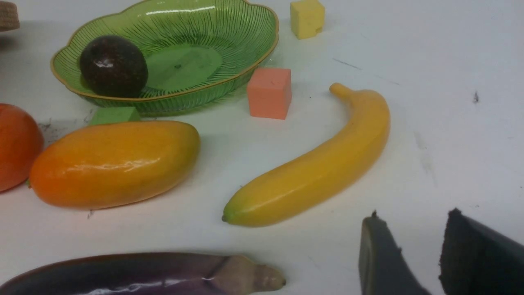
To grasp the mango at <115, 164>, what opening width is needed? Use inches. roughly 2.4 inches
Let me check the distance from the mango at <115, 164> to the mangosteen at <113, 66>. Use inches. roughly 5.5 inches
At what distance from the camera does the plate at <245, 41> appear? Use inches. roughly 17.9 inches
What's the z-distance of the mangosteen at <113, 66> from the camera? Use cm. roughly 35.6 centimeters
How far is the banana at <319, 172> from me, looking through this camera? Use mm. roughly 262 millimeters
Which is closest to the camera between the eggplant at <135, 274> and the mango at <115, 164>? the eggplant
